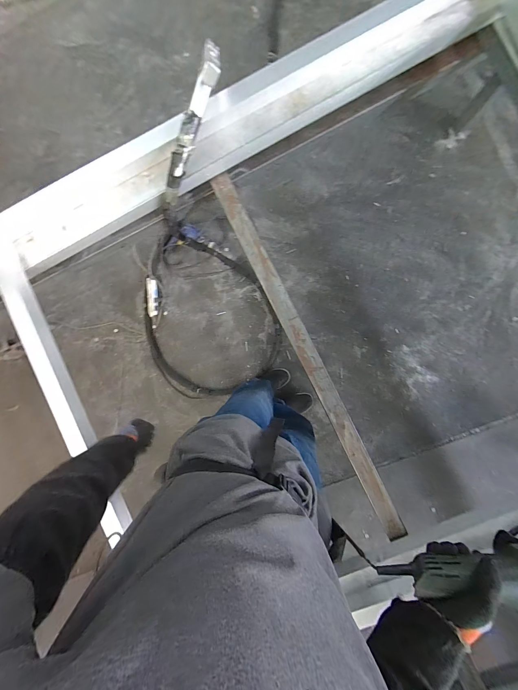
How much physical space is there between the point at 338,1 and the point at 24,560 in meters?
2.096

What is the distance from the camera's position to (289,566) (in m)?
0.259

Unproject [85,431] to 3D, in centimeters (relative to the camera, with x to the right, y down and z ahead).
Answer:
(-49.1, 24.7, 76.3)

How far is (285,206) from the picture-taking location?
1.317 metres

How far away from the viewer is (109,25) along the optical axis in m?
1.363

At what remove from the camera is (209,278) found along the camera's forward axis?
136.8 cm

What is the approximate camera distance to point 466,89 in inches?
43.34

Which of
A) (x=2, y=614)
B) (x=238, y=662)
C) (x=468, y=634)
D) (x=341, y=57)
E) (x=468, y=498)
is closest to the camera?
(x=238, y=662)

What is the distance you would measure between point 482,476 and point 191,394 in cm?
144.6

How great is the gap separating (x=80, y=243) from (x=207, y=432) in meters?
0.726

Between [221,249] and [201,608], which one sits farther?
[221,249]

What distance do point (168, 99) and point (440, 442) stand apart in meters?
2.129

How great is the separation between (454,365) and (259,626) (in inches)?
57.13

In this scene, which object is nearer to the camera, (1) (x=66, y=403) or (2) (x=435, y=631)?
(2) (x=435, y=631)

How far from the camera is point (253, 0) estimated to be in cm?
125.1

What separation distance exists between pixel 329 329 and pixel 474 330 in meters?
0.684

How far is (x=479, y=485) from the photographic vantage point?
126.0cm

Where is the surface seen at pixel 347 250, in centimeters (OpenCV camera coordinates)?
(43.6, -46.7, 133.1)

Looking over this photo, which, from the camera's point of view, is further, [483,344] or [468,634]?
[483,344]

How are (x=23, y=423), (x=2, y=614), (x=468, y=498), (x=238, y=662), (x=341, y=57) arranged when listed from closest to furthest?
(x=238, y=662), (x=2, y=614), (x=341, y=57), (x=468, y=498), (x=23, y=423)

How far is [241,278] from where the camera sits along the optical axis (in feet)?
4.450

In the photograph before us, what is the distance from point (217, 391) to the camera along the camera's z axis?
1380 mm

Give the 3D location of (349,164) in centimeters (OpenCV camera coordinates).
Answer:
(42.0, -84.3, 125.2)
